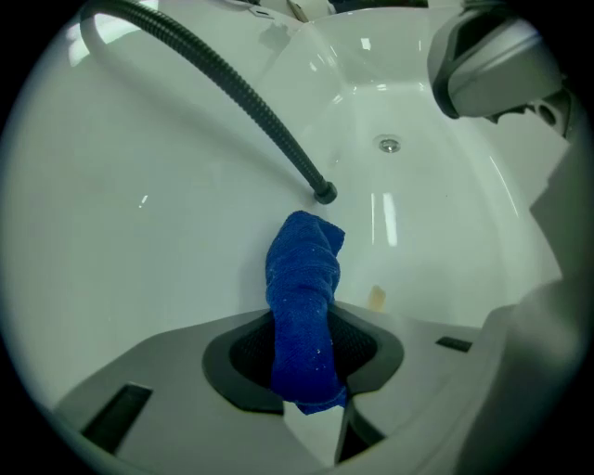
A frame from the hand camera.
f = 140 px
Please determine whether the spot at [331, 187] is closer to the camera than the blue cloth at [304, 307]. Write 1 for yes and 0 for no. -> 0
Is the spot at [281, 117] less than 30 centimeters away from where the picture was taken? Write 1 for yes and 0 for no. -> 1
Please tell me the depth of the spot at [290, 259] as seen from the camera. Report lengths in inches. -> 3.6
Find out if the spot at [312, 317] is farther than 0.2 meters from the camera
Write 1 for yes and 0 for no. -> 0
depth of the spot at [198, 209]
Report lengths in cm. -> 6.6
